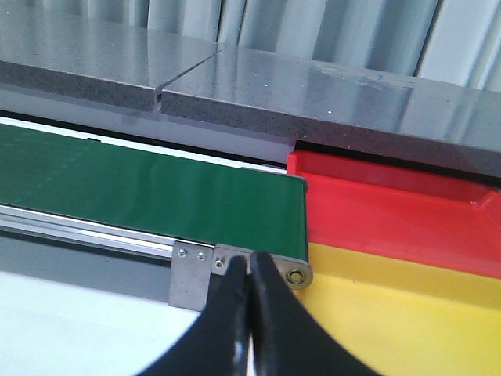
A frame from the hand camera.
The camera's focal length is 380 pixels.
What about the long matte green belt at column 55, row 174, within 20 centimetres of the jaw tips?
a. No b. Yes
Answer: a. No
Find the gripper displacement, left-right and up-down in the camera view, that aligns it with the yellow plastic tray at column 409, row 317.
a. 14.7 centimetres right; 17.8 centimetres up b. 14.7 centimetres right; 17.8 centimetres down c. 14.7 centimetres left; 17.8 centimetres down d. 14.7 centimetres left; 17.8 centimetres up
Answer: b. 14.7 centimetres right; 17.8 centimetres down
Would the yellow plastic tray at column 409, row 317 remain out ahead of the end effector after it moves 30 centimetres forward?
a. Yes b. No
Answer: b. No
